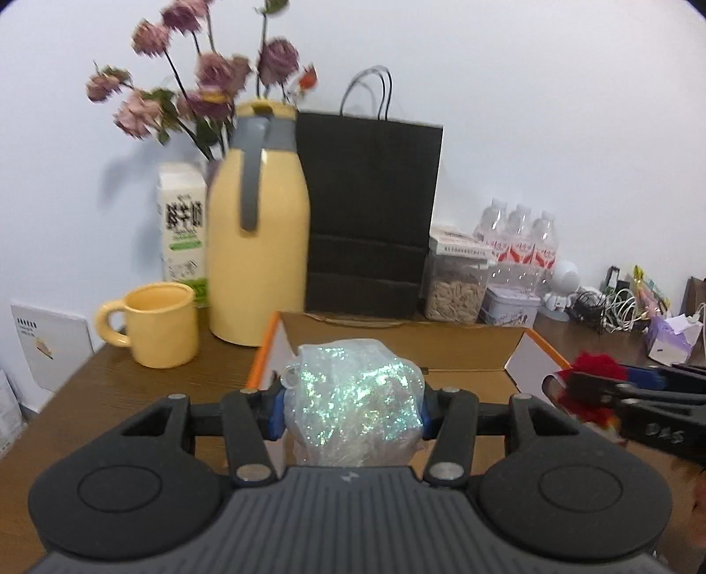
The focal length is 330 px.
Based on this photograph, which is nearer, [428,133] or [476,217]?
[428,133]

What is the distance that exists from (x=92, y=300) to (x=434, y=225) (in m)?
0.842

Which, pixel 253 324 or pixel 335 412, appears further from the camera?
pixel 253 324

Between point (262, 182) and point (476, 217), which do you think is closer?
point (262, 182)

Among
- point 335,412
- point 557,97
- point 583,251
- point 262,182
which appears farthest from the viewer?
point 583,251

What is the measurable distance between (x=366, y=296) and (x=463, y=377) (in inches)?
8.60

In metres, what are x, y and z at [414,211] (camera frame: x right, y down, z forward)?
(0.101, -0.132, 0.501)

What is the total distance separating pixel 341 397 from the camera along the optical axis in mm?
110

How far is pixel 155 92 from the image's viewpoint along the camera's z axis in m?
0.375

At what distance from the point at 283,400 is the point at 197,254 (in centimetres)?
43.1

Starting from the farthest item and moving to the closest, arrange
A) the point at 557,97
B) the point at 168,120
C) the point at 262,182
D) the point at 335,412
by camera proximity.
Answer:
the point at 557,97 > the point at 168,120 > the point at 262,182 > the point at 335,412

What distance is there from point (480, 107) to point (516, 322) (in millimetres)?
427

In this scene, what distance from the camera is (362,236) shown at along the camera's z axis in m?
0.522

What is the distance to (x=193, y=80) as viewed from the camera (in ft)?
1.642

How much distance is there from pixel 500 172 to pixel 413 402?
24.65 inches

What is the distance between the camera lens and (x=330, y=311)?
55.9 centimetres

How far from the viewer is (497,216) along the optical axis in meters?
0.594

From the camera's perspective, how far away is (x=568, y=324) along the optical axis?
0.615 metres

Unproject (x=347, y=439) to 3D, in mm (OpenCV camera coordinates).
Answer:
(-1, 48, 102)

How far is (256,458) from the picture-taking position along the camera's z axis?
0.065 metres

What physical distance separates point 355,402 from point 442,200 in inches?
22.80

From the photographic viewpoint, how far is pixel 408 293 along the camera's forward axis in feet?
1.794

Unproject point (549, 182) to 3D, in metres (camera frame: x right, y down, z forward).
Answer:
(0.434, -0.247, 0.595)
